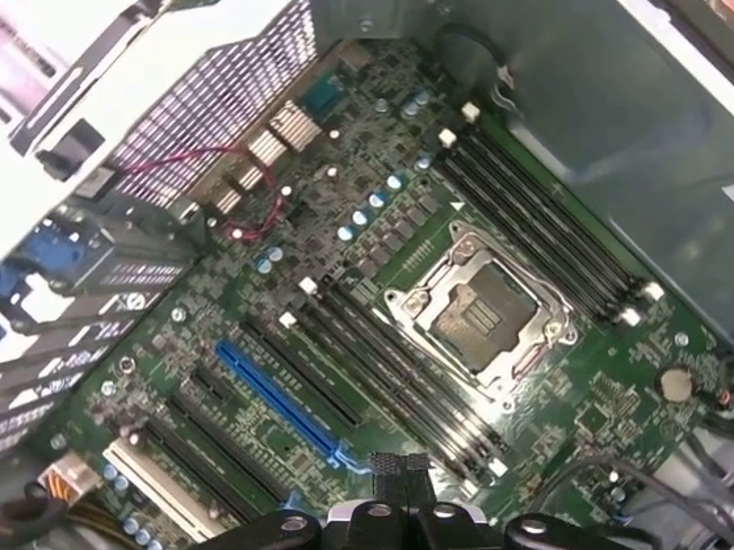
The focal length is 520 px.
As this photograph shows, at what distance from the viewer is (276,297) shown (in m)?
0.308

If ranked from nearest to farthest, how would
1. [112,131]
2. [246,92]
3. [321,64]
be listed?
[112,131] < [246,92] < [321,64]

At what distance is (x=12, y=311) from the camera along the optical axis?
0.195 meters

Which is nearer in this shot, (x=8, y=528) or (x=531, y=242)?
(x=8, y=528)

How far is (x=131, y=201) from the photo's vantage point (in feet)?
0.754

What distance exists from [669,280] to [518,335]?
97 millimetres

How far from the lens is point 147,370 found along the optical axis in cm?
30.6

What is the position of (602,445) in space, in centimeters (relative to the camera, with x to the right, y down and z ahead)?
(14.4, 10.5, 31.2)

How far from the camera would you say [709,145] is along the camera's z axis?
0.197 m

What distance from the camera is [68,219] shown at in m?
0.194

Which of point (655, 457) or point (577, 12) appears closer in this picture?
point (577, 12)

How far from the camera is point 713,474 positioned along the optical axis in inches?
12.98

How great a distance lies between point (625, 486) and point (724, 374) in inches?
3.59

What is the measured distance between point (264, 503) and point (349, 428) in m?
0.069

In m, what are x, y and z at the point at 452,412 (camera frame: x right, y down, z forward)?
(0.051, 0.083, 0.308)

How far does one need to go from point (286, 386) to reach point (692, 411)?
0.823 feet

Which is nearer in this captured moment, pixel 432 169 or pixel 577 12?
pixel 577 12

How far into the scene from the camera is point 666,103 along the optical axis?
19.8 cm

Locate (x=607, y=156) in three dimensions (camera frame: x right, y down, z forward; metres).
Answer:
(0.122, -0.060, 0.260)

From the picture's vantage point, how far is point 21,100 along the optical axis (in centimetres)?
30.5

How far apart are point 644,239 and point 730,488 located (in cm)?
18.0

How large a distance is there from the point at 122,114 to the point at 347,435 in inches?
8.58

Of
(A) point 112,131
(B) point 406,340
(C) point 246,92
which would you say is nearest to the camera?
(A) point 112,131
